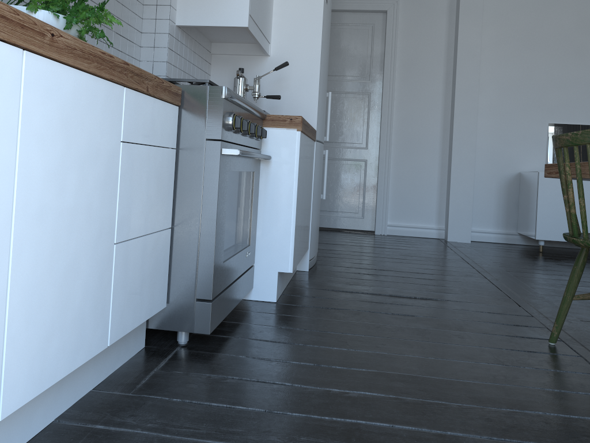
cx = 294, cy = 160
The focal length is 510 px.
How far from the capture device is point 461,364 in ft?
5.63

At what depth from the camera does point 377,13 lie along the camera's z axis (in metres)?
5.43

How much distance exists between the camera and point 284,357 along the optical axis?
5.53 ft

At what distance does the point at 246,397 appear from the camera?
138 cm

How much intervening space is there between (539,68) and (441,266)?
272 centimetres

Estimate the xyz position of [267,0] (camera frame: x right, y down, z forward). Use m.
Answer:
(-0.17, -0.95, 3.01)

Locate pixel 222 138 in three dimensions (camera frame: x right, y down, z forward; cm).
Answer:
(-25, -7, 171)

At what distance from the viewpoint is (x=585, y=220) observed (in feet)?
5.77

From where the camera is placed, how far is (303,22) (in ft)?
10.5

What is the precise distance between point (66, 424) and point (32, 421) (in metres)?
0.09

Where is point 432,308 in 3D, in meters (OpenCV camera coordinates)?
(0.66, 0.71, 2.43)

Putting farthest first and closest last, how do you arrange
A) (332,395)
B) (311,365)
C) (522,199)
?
(522,199)
(311,365)
(332,395)

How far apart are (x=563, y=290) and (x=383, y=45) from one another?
3188mm

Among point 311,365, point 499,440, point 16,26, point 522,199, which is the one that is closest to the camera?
point 16,26

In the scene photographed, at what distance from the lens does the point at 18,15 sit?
891 mm

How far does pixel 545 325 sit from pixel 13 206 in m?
2.18

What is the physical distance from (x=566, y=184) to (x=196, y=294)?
1.40m

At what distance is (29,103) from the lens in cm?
94

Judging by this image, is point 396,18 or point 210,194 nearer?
point 210,194

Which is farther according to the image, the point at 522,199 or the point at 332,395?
the point at 522,199

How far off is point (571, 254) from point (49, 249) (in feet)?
15.5

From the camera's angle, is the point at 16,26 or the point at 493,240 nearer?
the point at 16,26

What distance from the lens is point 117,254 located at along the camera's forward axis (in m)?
1.33
